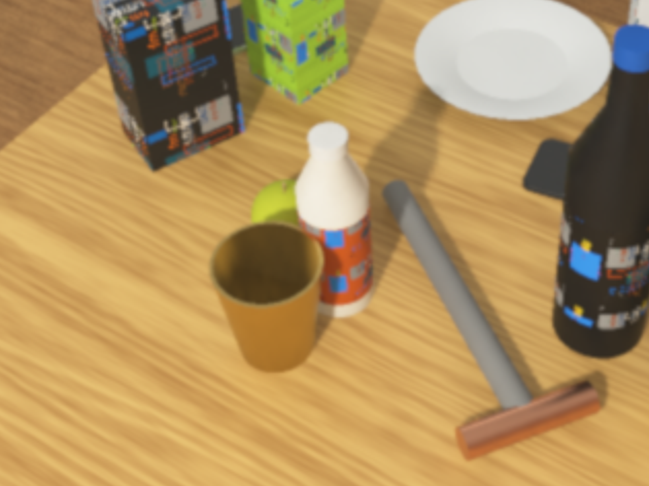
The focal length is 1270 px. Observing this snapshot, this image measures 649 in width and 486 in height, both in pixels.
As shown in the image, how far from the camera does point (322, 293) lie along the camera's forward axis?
1.054 metres

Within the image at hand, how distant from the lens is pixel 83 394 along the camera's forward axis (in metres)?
1.036

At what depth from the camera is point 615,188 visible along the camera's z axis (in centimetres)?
88.6

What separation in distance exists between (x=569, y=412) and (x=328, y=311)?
0.722 feet

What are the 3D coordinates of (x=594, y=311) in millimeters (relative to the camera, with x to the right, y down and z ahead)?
(210, 53, 984)

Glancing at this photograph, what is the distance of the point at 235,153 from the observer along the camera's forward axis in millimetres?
1213

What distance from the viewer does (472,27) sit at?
4.288 ft

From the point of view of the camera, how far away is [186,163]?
1207mm

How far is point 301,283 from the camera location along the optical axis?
104.0 centimetres

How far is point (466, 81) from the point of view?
4.123 ft

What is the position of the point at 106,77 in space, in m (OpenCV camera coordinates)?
(-0.224, -0.170, 1.300)
